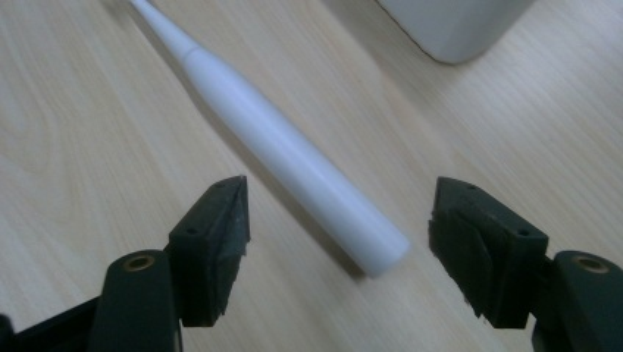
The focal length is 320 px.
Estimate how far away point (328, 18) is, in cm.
21.7
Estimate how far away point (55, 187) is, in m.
0.156
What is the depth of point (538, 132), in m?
0.207
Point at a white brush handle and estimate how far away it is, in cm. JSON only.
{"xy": [343, 210], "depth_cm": 14.8}
